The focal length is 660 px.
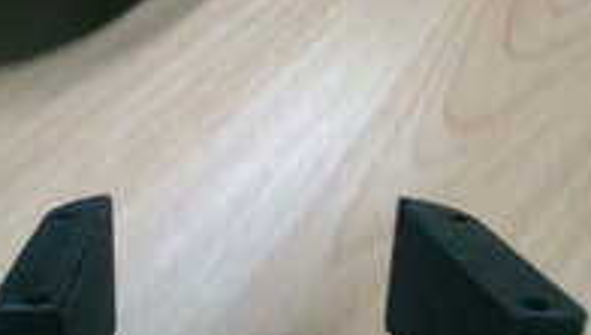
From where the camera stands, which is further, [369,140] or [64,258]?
[369,140]

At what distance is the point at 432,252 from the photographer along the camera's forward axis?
0.301 feet

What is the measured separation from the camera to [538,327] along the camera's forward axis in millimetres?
74

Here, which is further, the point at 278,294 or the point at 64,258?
the point at 278,294

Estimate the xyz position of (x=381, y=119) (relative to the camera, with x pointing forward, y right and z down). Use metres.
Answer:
(0.173, 0.021, -0.012)

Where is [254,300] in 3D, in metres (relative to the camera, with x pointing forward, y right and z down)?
(0.144, -0.009, 0.029)

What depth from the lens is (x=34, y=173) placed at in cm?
15.9

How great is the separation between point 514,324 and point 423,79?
0.114 meters

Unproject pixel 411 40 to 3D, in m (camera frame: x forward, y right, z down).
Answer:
(0.188, 0.030, -0.034)

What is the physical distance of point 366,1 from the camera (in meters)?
0.197

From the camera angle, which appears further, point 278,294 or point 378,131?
point 378,131

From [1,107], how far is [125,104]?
0.035 meters

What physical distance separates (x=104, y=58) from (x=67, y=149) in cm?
3.2

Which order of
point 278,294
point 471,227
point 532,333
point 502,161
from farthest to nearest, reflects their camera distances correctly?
point 502,161
point 278,294
point 471,227
point 532,333

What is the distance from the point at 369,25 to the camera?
0.628 feet

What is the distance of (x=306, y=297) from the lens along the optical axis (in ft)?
0.474

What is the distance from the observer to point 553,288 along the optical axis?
80 mm

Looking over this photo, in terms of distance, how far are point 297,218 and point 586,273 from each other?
0.208ft

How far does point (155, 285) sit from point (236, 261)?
19 mm

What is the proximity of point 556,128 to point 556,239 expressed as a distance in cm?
3.2

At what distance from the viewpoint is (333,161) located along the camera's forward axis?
0.165 meters

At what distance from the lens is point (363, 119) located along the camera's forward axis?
17.3cm

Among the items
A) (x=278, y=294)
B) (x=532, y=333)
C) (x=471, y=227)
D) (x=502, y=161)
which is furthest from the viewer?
(x=502, y=161)
